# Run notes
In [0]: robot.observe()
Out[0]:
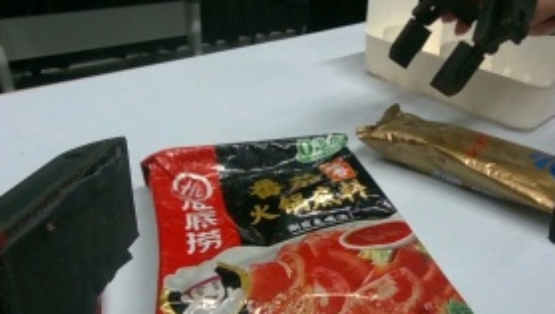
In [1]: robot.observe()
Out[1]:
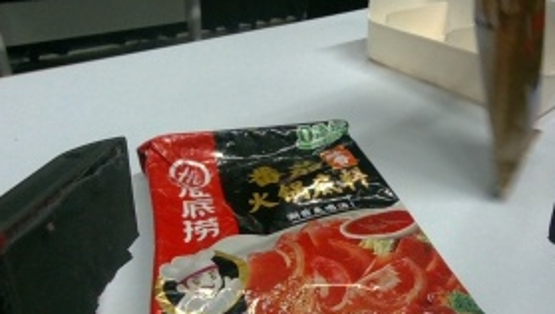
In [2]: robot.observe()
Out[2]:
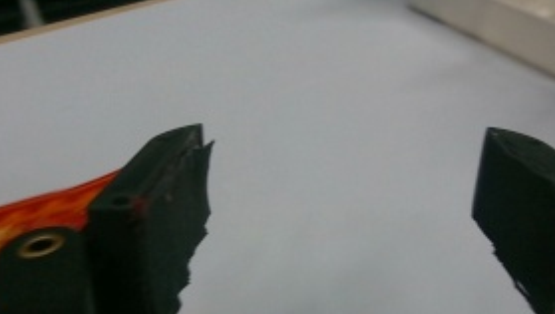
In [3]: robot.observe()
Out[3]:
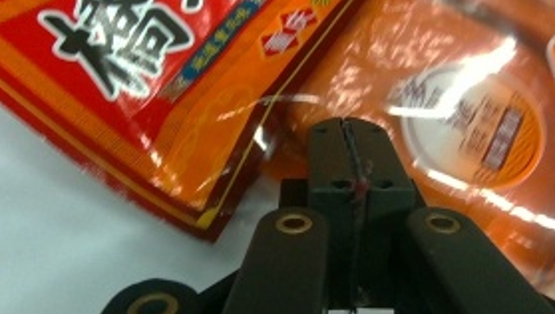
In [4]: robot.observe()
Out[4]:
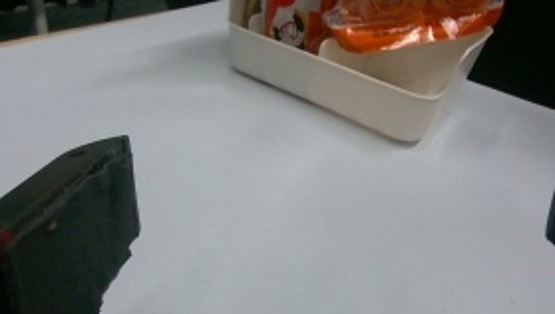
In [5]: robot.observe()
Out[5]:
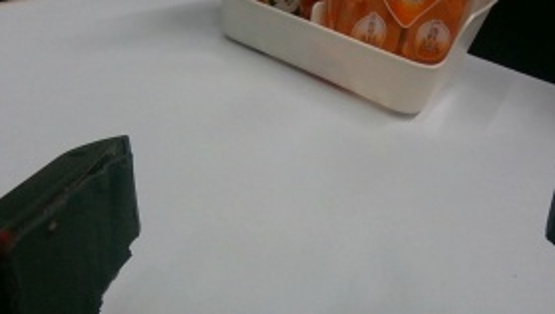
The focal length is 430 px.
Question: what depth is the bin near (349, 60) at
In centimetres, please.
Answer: 35.4

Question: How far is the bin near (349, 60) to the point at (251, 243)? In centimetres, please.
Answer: 19.2

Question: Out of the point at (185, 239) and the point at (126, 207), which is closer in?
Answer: point at (126, 207)

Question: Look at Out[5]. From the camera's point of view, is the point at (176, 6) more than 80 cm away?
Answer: no

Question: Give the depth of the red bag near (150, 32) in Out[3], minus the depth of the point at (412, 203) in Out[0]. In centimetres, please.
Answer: -18.7

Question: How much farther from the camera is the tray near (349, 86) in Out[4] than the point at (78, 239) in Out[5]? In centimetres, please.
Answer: 29.6

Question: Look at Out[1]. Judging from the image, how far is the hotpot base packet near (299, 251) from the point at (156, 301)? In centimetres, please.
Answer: 6.5

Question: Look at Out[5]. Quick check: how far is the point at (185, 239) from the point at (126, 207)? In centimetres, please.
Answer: 14.1

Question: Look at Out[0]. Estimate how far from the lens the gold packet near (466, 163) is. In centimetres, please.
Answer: 30.9

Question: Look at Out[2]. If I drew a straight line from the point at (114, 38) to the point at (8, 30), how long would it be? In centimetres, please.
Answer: 153.9

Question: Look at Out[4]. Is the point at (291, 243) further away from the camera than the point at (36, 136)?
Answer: no

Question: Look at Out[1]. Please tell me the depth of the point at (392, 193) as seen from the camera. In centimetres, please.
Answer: 25.8

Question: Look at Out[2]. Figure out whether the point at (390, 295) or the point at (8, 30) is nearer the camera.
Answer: point at (390, 295)

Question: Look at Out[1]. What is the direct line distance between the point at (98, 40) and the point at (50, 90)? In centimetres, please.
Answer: 195.8

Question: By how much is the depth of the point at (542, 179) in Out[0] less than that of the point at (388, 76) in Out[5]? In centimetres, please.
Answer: 4.7

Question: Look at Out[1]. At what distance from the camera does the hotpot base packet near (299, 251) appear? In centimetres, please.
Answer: 20.2

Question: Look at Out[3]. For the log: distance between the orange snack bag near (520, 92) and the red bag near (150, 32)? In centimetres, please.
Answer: 10.7

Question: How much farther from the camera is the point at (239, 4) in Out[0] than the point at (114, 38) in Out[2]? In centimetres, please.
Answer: 212.2

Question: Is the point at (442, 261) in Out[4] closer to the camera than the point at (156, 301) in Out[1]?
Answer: no

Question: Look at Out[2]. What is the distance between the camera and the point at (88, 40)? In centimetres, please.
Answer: 42.0

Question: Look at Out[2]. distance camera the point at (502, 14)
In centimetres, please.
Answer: 39.8

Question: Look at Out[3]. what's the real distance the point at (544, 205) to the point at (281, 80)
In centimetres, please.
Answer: 7.5

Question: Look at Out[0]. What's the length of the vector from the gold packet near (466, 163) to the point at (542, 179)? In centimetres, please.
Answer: 5.1

